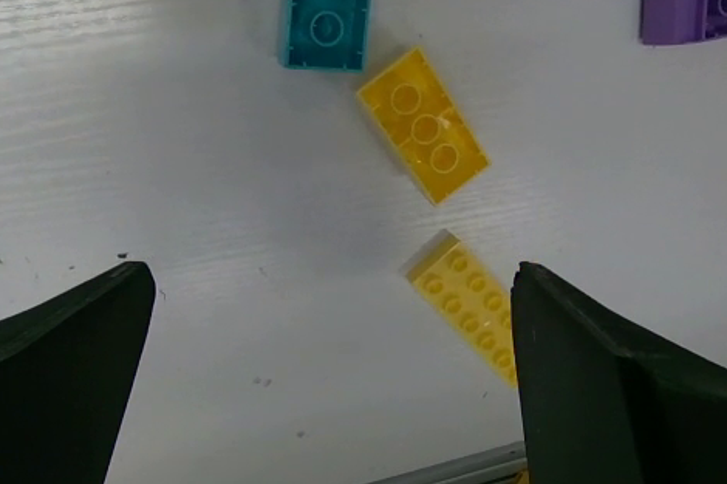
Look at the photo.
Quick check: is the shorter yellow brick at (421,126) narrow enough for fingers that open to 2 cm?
No
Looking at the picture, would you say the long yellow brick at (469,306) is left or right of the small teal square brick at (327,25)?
Right
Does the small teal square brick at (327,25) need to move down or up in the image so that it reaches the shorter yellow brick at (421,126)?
Down
